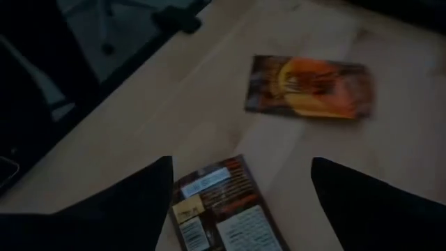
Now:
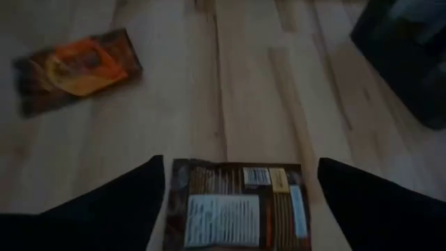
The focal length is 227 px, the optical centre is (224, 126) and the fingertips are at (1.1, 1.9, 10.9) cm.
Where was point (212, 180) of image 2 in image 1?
out of view
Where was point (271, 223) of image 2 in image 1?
out of view
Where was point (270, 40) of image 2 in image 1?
out of view
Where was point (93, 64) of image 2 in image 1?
[323, 89]
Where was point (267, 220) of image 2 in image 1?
out of view
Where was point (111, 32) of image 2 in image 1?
[351, 64]
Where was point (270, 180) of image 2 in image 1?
out of view
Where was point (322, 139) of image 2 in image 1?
out of view
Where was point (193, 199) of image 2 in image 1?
out of view
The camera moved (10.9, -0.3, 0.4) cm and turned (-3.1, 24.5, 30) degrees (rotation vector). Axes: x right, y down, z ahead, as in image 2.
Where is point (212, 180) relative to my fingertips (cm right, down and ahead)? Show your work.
Match in image 1: out of view, so can't triangulate
Depth by eye ≈ 20.4 cm
Right of the camera = (x − centre x) × depth / focal length = (212 − 224) × 20.4 / 227 = -1.1 cm
Down from the camera = (y − centre y) × depth / focal length = (180 − 126) × 20.4 / 227 = 4.9 cm
Offset = (right, down, depth) − fingertips = (-1.1, 4.9, 20.4) − (1.1, 1.9, 10.9) = (-2.2, 3.0, 9.5) cm
If I closed now, would that point be between the fingertips? no
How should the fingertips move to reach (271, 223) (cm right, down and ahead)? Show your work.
Match in image 1: out of view, so can't triangulate
Depth by eye ≈ 19.1 cm
Right of the camera = (x − centre x) × depth / focal length = (271 − 224) × 19.1 / 227 = 4.0 cm
Down from the camera = (y − centre y) × depth / focal length = (223 − 126) × 19.1 / 227 = 8.2 cm
Offset = (right, down, depth) − fingertips = (4.0, 8.2, 19.1) − (1.1, 1.9, 10.9) = (2.9, 6.3, 8.2) cm
If I closed now, would that point be between the fingertips? no
